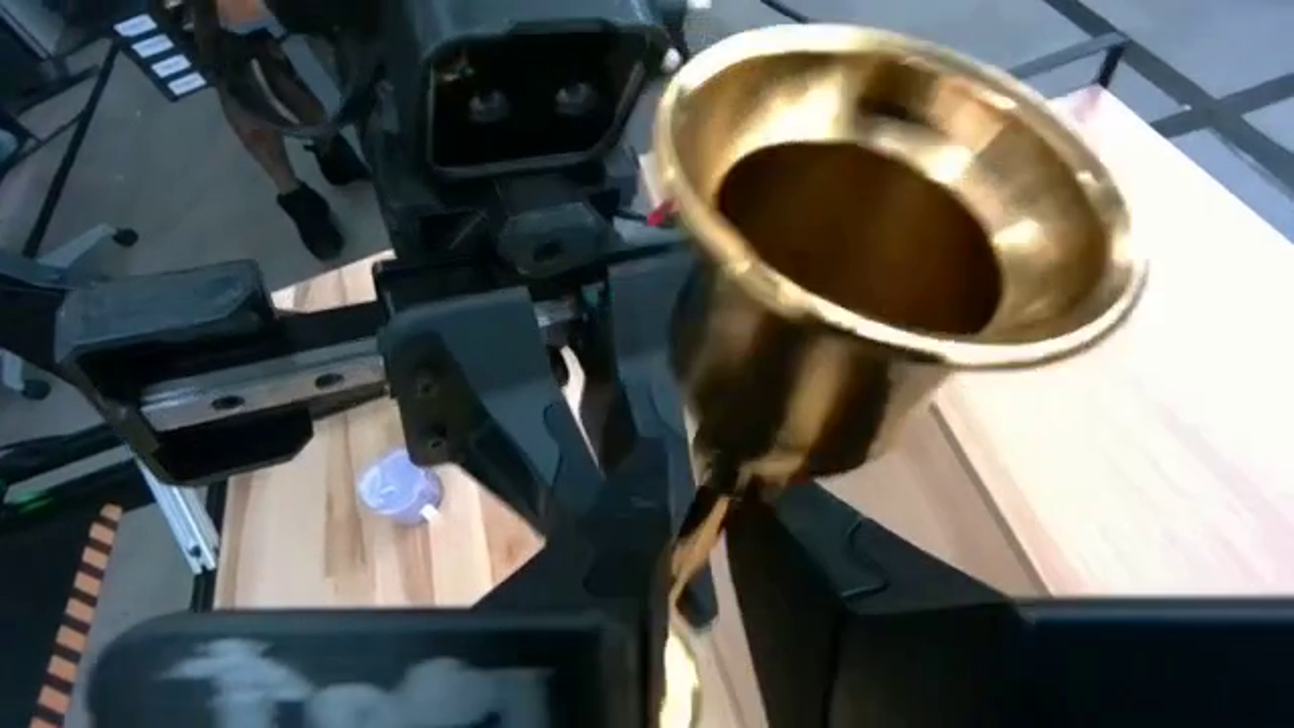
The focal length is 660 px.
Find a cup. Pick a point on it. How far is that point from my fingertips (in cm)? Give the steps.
Where the fingertips would meet: pixel (707, 472), depth ≈ 10.9 cm
Cup: pixel (888, 203), depth ≈ 9.3 cm
Forward = object depth - fingertip depth = 9.3 - 10.9 = -1.6 cm
Right of the fingertips ≈ 2.4 cm
Down from the fingertips ≈ -4.1 cm
Total distance = sqrt(forward^2 + right^2 + down^2) = sqrt((-1.6)^2 + 2.4^2 + (-4.1)^2) = 5.0 cm
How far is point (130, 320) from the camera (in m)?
0.120
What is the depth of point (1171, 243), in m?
0.340
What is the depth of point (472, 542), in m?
0.499
